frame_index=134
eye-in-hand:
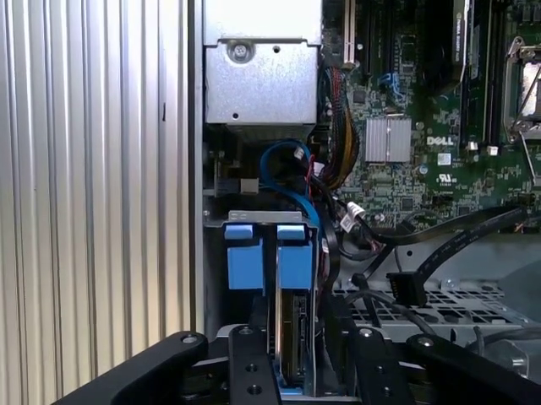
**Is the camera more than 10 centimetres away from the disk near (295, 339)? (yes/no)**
Yes

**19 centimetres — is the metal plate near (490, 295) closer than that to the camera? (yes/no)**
No

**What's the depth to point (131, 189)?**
35.5 centimetres

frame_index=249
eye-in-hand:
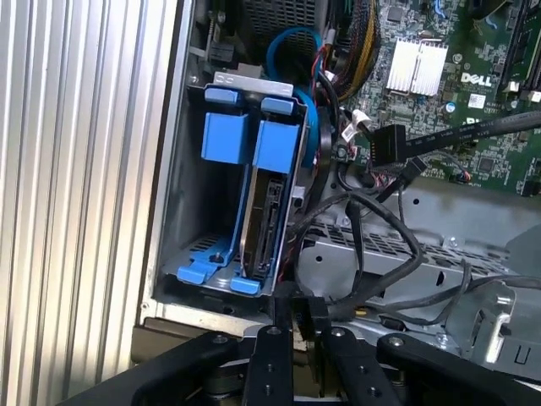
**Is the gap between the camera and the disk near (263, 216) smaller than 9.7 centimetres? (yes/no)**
No

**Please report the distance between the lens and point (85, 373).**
39.0 centimetres

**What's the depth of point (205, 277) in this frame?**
19.5 centimetres

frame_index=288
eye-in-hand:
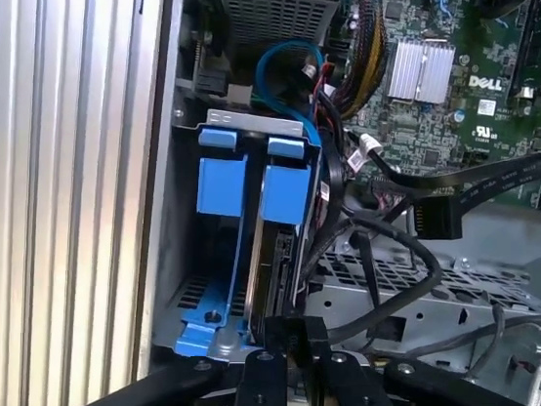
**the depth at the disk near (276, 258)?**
19.0 centimetres

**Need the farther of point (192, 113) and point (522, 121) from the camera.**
Point (522, 121)

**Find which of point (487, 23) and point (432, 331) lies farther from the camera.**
Point (487, 23)

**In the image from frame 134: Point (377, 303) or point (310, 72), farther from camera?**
Point (377, 303)

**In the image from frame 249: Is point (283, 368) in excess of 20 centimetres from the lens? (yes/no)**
No

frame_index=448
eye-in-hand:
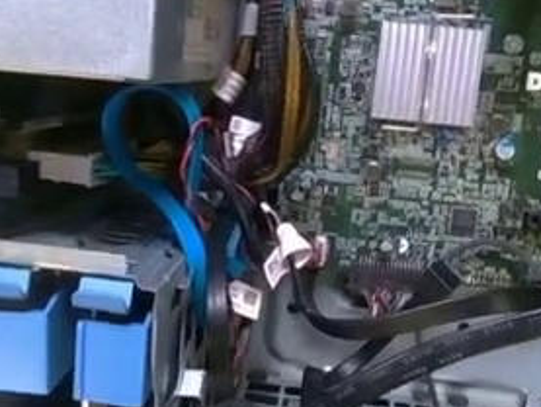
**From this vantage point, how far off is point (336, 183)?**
34.9 centimetres

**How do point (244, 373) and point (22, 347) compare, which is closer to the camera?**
Point (22, 347)

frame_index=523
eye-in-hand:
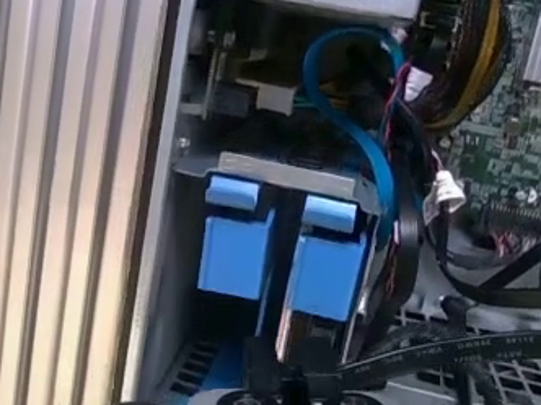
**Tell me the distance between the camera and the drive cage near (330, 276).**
21.1 centimetres

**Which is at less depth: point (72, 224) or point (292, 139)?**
Point (292, 139)

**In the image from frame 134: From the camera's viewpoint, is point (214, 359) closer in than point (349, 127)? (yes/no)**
Yes

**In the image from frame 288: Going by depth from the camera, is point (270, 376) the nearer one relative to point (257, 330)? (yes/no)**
Yes

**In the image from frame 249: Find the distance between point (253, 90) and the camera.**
18.1 centimetres

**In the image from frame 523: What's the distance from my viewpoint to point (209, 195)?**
20.4 centimetres

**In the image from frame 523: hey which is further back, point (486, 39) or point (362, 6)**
Point (486, 39)

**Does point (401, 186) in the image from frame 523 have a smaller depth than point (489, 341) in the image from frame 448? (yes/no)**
No

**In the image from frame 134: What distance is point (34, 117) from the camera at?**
34.9 centimetres

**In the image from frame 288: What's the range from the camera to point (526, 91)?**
28.7 centimetres

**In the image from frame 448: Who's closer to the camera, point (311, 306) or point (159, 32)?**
Point (159, 32)

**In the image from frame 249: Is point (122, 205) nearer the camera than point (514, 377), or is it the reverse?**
Point (514, 377)

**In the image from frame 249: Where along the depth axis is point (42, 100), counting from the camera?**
35.2 centimetres

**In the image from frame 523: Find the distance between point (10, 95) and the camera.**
37.3 centimetres

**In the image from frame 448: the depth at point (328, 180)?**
34.9 centimetres

